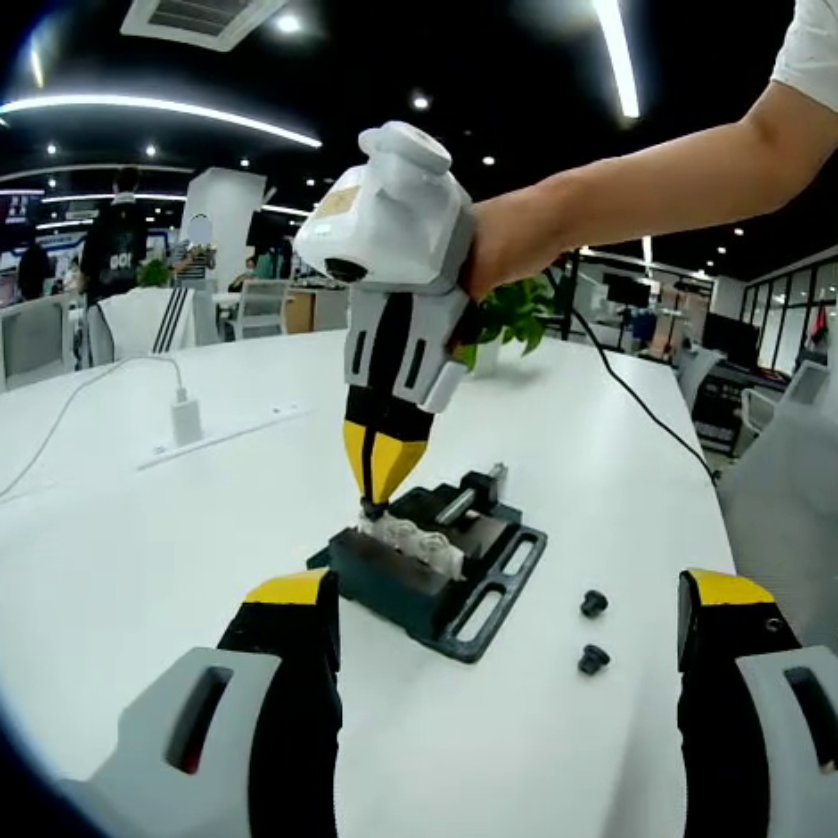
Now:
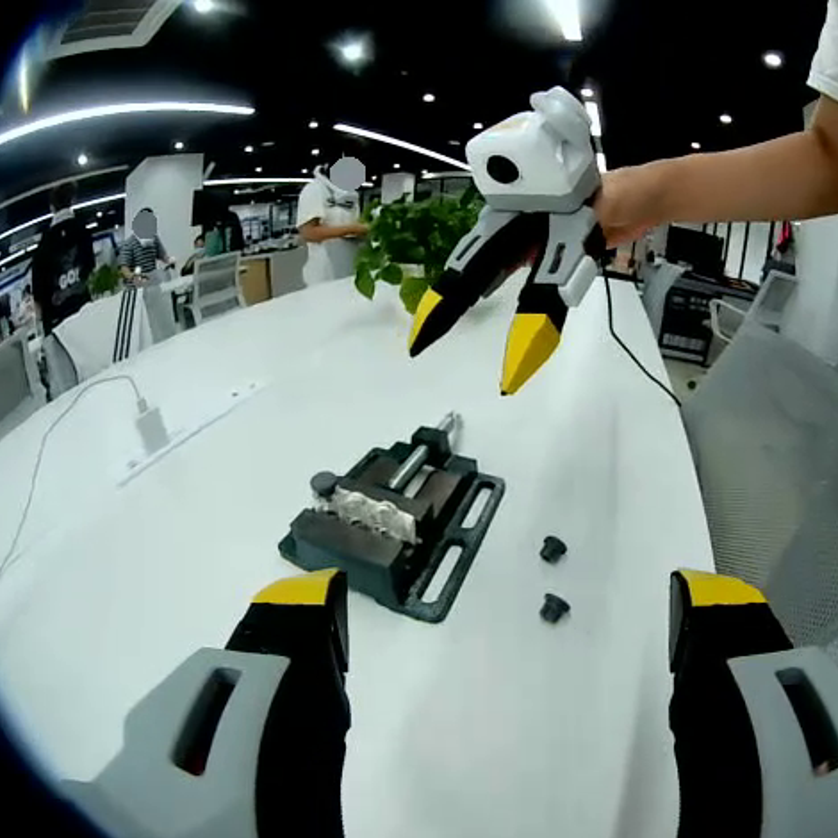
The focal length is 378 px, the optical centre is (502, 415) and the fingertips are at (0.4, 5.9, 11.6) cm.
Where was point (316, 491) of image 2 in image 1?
[365, 510]
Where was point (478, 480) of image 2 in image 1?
[521, 531]
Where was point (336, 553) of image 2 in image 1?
[376, 577]
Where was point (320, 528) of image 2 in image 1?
[360, 549]
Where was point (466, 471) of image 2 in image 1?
[510, 520]
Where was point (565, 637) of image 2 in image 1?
[603, 689]
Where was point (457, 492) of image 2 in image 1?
[502, 539]
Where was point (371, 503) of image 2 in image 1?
[420, 533]
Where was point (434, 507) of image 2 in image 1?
[481, 547]
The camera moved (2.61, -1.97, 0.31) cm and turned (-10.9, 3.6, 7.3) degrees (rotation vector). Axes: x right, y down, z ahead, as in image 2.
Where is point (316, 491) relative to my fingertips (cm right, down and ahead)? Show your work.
In image 1: (365, 510)
Lens distortion: significant, but it mostly cancels in the depth
Corrected for the turn = (365, 510) rotated by (10.9, -3.6, -7.3) degrees = (351, 455)
Shift in y = 455 − 491 = -36 px
Pixels from centre = 455 − 415 = 40 px
Depth = (focal length × move down − pixels from centre × move ahead) ÷ shift = (378 × (-1.97) − 40 × 0.31) ÷ (-36) = (-744.66 − 12.4) ÷ (-36) = -757.06 ÷ (-36) = 21.0 cm
Right of the camera ≈ -11.5 cm
Down from the camera ≈ 4.7 cm
Offset = (right, down, depth) − fingertips = (-11.5, 4.7, 21.0) − (0.4, 5.9, 11.6) = (-11.9, -1.2, 9.4) cm
Between the fingers? no
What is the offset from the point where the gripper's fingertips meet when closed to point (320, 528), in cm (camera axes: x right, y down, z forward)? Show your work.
In image 1: (360, 549)
Lens distortion: significant, but it mostly cancels in the depth
Corrected for the turn = (360, 549) rotated by (10.9, -3.6, -7.3) degrees = (354, 492)
Shift in y = 492 − 528 = -36 px
Pixels from centre = 492 − 415 = 77 px
Depth = (focal length × move down − pixels from centre × move ahead) ÷ shift = (378 × (-1.97) − 77 × 0.31) ÷ (-36) = (-744.66 − 23.87) ÷ (-36) = -768.53 ÷ (-36) = 21.3 cm
Right of the camera ≈ -11.6 cm
Down from the camera ≈ 7.2 cm
Offset = (right, down, depth) − fingertips = (-11.6, 7.2, 21.3) − (0.4, 5.9, 11.6) = (-12.0, 1.3, 9.7) cm
Between the fingers? no
